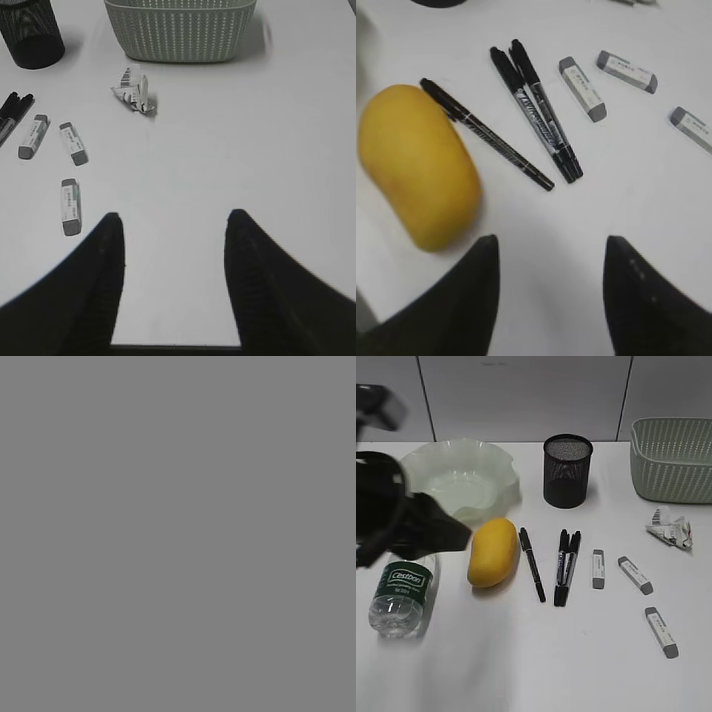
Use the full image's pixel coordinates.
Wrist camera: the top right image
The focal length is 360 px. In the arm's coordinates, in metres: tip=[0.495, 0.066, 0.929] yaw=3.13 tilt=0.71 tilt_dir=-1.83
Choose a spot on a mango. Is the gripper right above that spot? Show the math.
Mango: at (418, 174)
Spot straight below the gripper: (501, 279)
Offset right in the picture ≈ -0.060 m
Offset up in the picture ≈ 0.060 m
Picture right, in the arm's axes = (cos(yaw), sin(yaw)) = (cos(3.13), sin(3.13)) = (-1.000, 0.012)
Picture up, in the arm's axes = (-sin(yaw), cos(yaw)) = (-0.012, -1.000)
Move = offset right · picture right + offset up · picture up = -0.060 · (-1.000, 0.012) + 0.060 · (-0.012, -1.000) = (0.059, -0.061) m
Goal = tip + move = (0.495, 0.066) + (0.059, -0.061) = (0.554, 0.005) m
Length of the move = √(0.059² + (-0.061)²) = 0.085 m
Lined up (within 0.02 m)? 0.085 ≥ 0.02, so no
